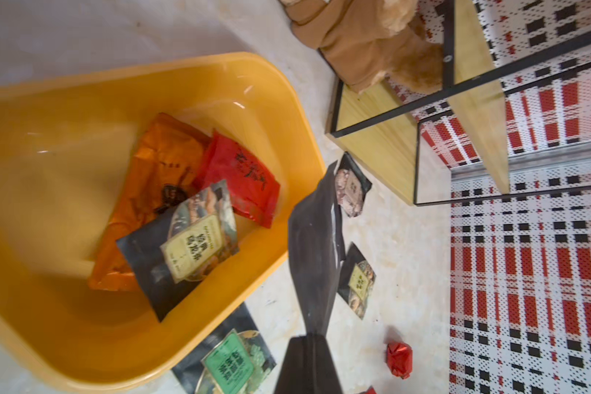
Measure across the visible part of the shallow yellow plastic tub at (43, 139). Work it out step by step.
Physical span ~ 17.1 cm
Opposite edges: (113, 70), (158, 374)
Apparent span = sqrt((158 - 113)**2 + (374 - 70)**2) = 307 px
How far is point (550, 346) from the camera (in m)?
0.57
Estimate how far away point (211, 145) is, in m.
0.21
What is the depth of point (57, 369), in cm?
12.1
